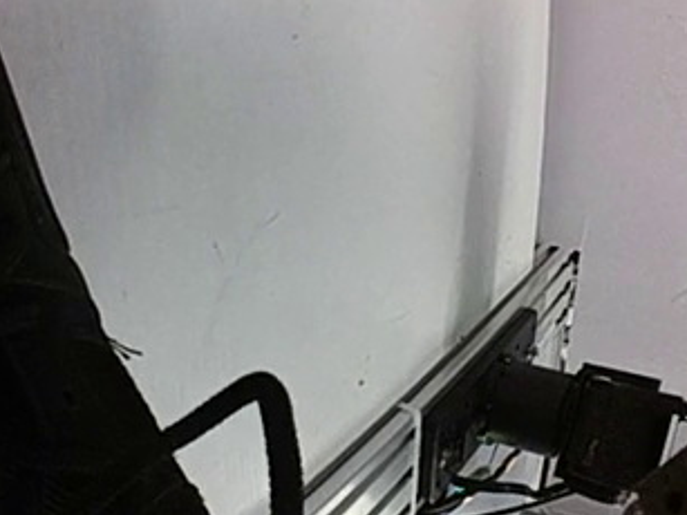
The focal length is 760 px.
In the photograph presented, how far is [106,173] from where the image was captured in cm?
22.7

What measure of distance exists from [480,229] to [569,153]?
0.180 metres

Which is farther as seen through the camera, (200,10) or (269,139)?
(269,139)

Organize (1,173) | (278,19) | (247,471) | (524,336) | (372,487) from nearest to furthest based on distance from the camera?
(1,173) < (278,19) < (247,471) < (372,487) < (524,336)

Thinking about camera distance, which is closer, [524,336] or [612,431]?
[612,431]

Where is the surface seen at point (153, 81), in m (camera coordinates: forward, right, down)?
(0.236, -0.061, -0.057)

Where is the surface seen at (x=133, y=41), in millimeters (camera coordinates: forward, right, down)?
(225, -65, -67)

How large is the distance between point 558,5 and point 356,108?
35.0 cm

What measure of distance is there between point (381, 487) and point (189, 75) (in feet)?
0.939

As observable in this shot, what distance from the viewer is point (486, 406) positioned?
0.533 meters

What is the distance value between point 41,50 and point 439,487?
402 millimetres

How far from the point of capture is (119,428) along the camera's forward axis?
0.437ft

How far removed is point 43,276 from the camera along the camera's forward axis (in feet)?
0.413

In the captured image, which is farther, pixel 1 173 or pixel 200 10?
pixel 200 10

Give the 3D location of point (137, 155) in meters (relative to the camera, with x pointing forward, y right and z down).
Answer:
(0.237, -0.066, -0.032)

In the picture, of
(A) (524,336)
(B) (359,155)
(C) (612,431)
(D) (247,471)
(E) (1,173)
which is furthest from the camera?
(A) (524,336)

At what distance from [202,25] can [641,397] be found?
369 mm

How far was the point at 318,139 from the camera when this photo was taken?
328mm

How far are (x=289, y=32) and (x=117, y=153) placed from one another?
0.100m

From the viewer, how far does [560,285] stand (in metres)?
0.665

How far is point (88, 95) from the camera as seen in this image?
21.5 cm

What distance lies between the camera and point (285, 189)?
31.4 centimetres

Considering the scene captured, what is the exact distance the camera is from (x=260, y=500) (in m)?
0.344
